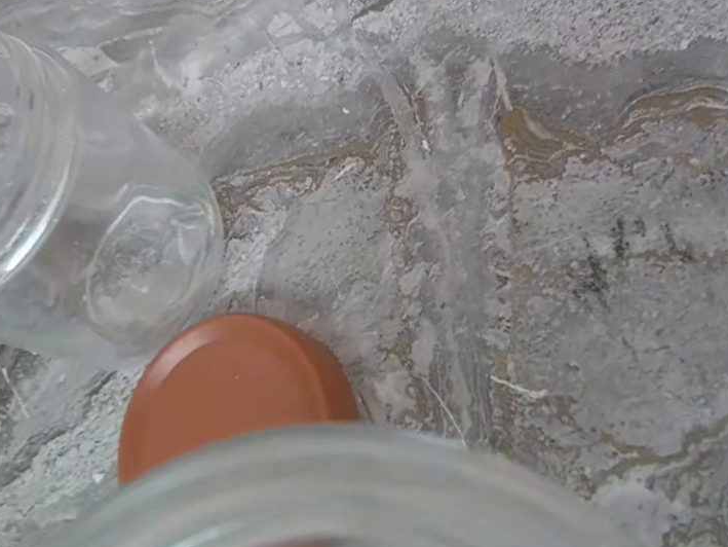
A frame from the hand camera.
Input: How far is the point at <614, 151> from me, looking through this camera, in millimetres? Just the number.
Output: 230
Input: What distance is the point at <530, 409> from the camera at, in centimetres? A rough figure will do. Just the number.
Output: 22
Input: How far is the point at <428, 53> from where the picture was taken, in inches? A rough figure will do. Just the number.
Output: 10
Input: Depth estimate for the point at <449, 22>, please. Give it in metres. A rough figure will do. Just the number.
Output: 0.27
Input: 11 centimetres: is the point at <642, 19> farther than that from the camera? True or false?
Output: True.
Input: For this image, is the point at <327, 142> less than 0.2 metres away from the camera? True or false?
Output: False.
